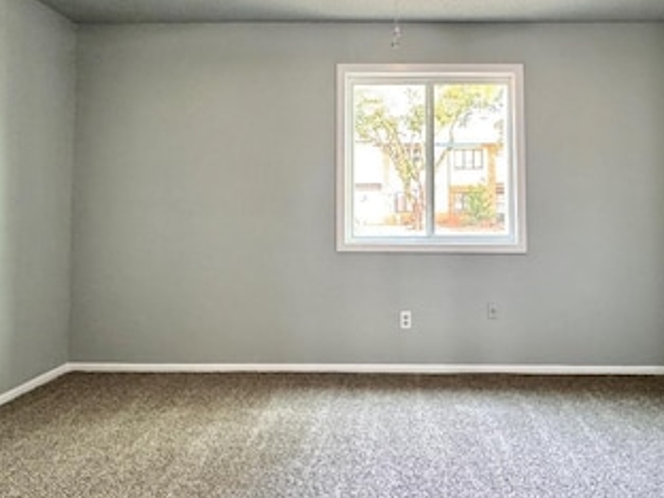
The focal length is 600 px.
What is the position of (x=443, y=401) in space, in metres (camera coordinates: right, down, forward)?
(0.67, 0.87, 3.61)

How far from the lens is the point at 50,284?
4.23 metres

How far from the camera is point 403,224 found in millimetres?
4295

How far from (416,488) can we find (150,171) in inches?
113

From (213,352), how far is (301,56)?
2.15 metres

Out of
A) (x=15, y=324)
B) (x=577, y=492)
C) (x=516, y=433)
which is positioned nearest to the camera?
(x=577, y=492)

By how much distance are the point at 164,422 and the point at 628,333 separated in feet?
9.87

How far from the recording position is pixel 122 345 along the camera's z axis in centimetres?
444

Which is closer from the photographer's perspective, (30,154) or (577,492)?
(577,492)

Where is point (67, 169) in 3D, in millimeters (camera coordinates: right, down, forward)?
(-1812, -580, 4354)

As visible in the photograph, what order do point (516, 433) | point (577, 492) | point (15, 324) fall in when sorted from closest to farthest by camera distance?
point (577, 492)
point (516, 433)
point (15, 324)

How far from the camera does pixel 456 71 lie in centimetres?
412

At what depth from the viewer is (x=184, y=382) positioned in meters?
4.14

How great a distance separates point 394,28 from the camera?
4.11 m

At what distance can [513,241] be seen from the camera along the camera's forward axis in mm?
4143

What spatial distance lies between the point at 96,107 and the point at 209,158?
88cm

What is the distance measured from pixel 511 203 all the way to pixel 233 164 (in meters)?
1.99

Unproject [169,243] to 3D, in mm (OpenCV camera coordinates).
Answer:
(-1111, -63, 4371)

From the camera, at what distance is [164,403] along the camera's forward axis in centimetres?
372

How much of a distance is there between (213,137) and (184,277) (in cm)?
100

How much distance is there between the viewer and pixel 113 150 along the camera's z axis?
172 inches

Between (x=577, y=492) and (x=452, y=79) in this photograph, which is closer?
(x=577, y=492)

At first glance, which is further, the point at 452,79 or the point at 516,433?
the point at 452,79
